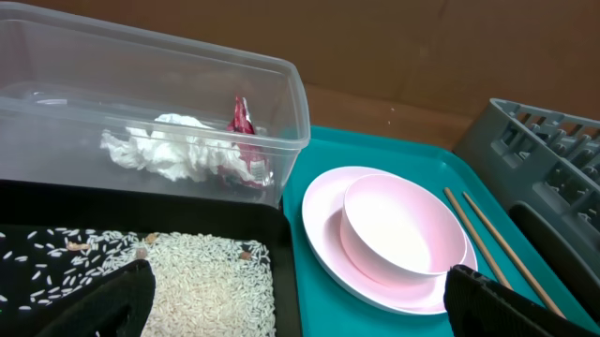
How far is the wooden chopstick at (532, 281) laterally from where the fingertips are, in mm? Looks like 253mm to the right.
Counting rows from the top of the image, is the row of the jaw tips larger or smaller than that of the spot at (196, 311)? The row number is smaller for the jaw tips.
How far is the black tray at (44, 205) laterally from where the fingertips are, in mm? Looks like 199mm to the left.
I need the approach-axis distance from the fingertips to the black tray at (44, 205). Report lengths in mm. 127mm or so.
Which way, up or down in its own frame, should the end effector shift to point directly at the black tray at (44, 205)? The gripper should go down.
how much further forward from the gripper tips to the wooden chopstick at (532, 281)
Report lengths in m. Estimated 0.172m.
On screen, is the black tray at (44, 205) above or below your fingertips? In the picture, the black tray at (44, 205) is above the fingertips.
